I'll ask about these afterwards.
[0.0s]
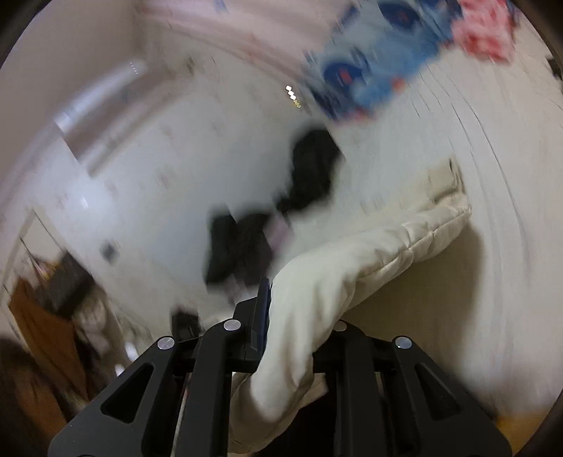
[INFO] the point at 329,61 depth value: 0.90 m
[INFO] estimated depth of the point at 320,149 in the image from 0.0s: 1.06 m
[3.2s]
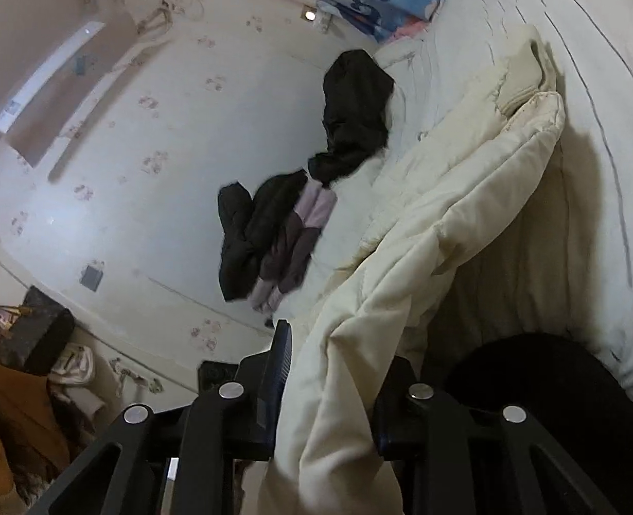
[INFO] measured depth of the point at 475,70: 0.52 m
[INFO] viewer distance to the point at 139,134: 1.28 m
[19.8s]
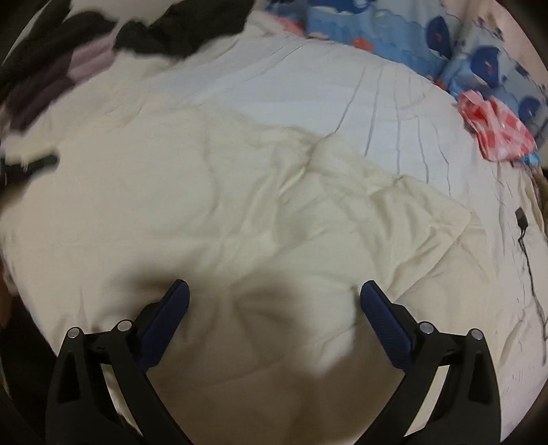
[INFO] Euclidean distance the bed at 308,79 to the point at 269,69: 0.11 m
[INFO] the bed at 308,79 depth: 0.43 m
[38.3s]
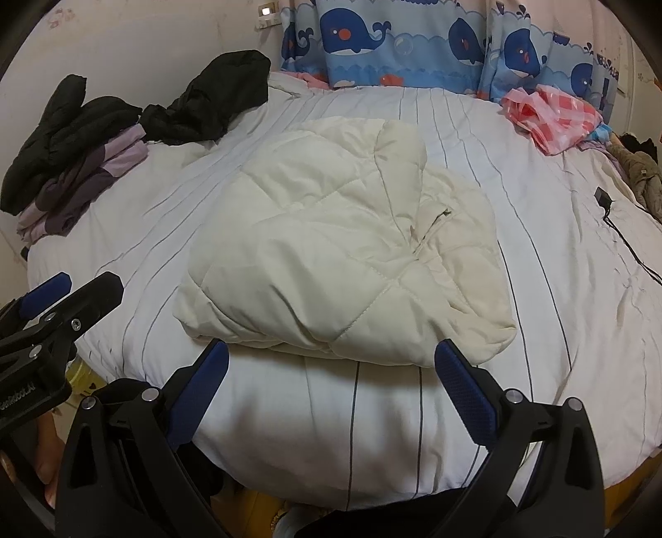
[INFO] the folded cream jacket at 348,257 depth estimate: 0.15 m
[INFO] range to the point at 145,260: 0.33 m
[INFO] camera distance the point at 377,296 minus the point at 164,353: -0.08 m
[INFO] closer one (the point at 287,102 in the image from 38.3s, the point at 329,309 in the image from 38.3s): the point at 329,309 in the image from 38.3s
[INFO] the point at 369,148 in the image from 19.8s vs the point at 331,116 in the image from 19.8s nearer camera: the point at 369,148 in the image from 19.8s
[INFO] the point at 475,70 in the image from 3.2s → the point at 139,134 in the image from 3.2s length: 1.44 m
